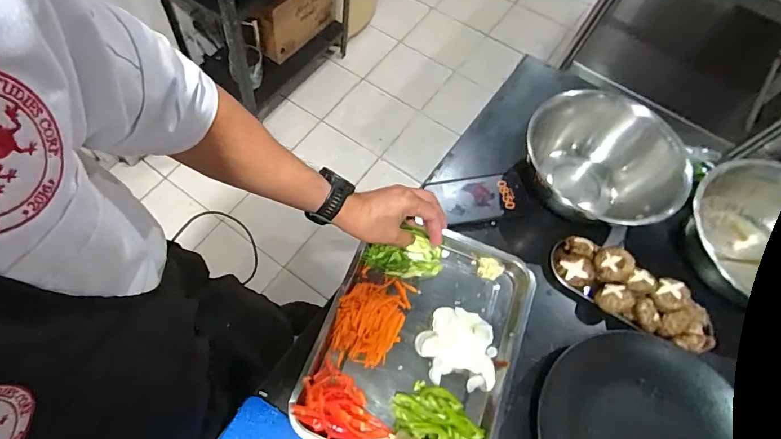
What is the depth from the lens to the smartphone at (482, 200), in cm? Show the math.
Edge pixels: (440, 206), (525, 194)
Physical span across the line of sight ≈ 13.9 cm
Apparent span = √((525 − 440)² + (206 − 194)²) = 86 px
Focal length ≈ 410 px
Distance from the camera = focal length × physical span / apparent span = 410 × 13.9 / 86 = 66.3 cm
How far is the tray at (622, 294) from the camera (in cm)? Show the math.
Edge pixels: (554, 247), (715, 342)
Physical span across the line of sight ≈ 26.3 cm
Apparent span = √((715 − 554)² + (342 − 247)²) = 187 px
Distance from the camera = focal length × physical span / apparent span = 410 × 26.3 / 187 = 57.7 cm
